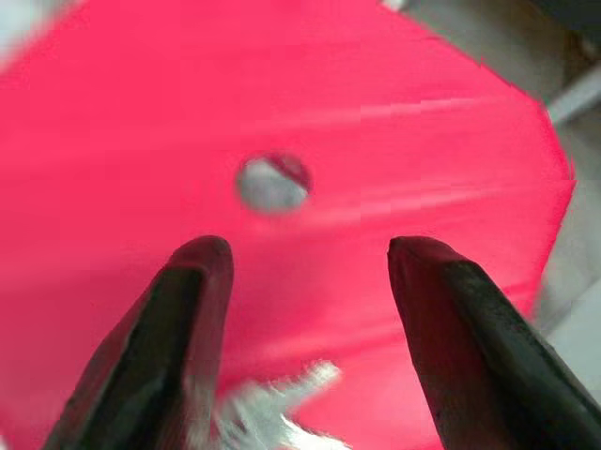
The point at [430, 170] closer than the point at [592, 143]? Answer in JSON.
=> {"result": true}
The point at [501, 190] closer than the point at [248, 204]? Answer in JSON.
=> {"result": false}
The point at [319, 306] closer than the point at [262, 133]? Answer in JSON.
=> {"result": true}
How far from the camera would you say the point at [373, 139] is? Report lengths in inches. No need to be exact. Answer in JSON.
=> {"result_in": 7}
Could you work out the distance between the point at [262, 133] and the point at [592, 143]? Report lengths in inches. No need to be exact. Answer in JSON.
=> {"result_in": 36}
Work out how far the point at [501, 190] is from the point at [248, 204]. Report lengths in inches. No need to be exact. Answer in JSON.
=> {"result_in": 5}
